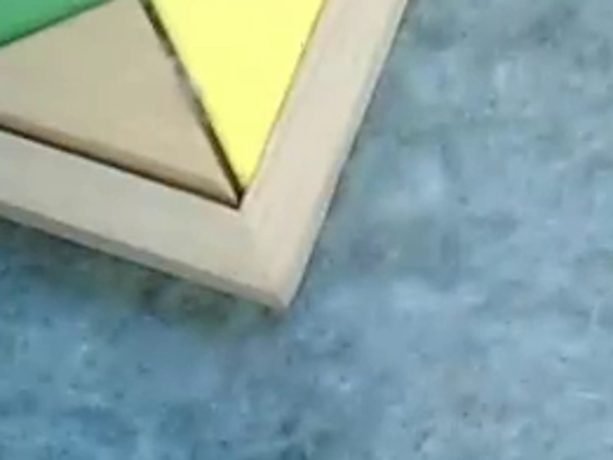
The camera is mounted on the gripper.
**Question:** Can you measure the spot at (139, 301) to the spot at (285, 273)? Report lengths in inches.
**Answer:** 0.9 in.

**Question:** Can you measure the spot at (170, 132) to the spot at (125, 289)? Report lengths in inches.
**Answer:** 0.9 in.

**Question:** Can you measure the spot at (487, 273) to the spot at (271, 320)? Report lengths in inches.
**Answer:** 1.3 in.

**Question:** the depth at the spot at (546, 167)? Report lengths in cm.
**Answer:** 15.6 cm.

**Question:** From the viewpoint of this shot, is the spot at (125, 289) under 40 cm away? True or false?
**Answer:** True.

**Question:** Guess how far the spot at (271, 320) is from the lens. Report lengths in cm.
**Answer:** 15.1 cm.

